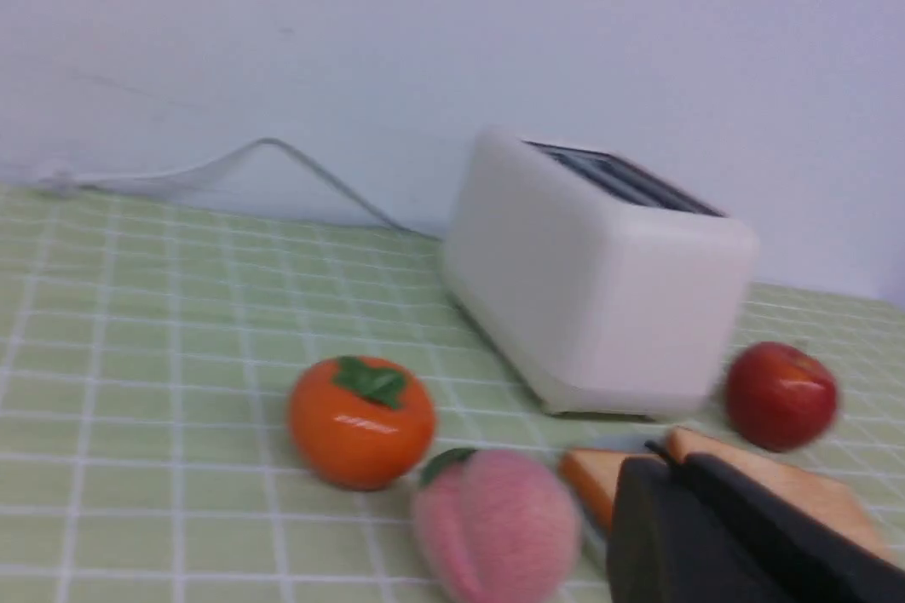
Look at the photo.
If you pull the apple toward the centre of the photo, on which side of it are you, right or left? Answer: Left.
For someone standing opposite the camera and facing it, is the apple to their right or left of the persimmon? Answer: Left.
